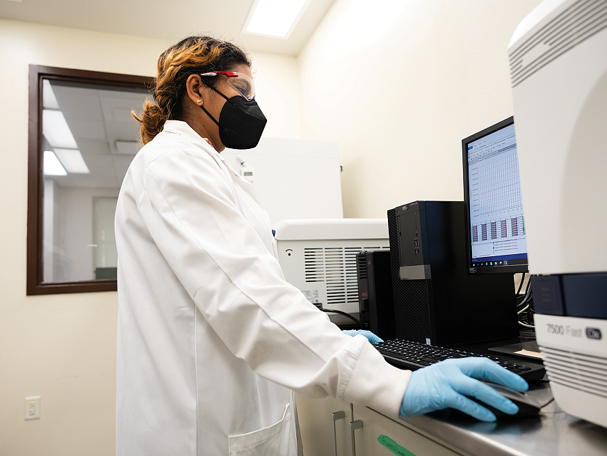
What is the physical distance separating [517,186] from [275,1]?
2090mm

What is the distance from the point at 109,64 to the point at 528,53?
2.71m

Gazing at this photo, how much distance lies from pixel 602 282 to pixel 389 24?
1744 mm

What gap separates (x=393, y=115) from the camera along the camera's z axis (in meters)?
1.82

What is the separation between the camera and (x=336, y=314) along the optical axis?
55.2 inches

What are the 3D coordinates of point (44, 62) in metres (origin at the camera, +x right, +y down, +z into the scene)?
(-1.56, -1.00, 2.43)

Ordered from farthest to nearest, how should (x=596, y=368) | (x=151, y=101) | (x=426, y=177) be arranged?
(x=426, y=177)
(x=151, y=101)
(x=596, y=368)

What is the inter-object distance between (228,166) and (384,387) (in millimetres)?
626

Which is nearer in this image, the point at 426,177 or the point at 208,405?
the point at 208,405

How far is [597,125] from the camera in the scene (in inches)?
15.5

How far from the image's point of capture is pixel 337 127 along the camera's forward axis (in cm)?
237

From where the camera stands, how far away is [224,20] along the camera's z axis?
2.50 m

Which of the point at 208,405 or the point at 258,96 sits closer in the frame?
the point at 208,405

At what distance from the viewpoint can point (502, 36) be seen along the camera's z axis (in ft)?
3.97

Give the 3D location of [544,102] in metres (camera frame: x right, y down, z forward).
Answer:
(0.27, -0.14, 0.45)

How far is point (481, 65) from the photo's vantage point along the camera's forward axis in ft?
4.27

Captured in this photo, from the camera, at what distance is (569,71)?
42 cm

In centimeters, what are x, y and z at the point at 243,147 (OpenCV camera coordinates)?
(-18, -23, 117)

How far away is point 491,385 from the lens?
1.82ft

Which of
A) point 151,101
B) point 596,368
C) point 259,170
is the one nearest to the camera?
point 596,368

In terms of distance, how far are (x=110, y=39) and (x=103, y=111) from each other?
18.1 inches

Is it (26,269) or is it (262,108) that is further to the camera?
(262,108)

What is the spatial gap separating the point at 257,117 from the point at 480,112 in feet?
2.40
